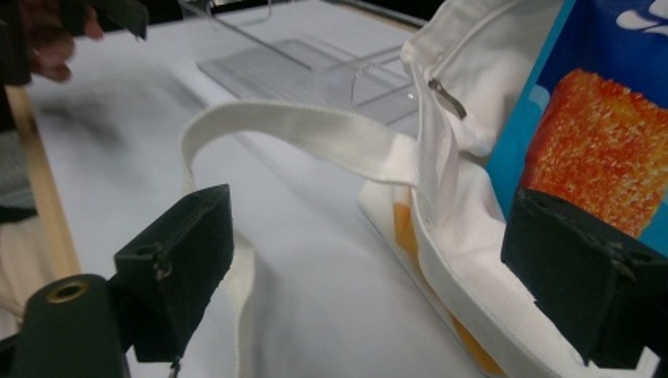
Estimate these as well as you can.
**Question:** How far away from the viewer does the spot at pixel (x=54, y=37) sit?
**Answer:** 11.2 inches.

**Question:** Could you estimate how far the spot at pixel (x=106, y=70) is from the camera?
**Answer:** 16.5 inches.

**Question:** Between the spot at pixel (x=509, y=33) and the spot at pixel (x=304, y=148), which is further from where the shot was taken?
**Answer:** The spot at pixel (x=509, y=33).

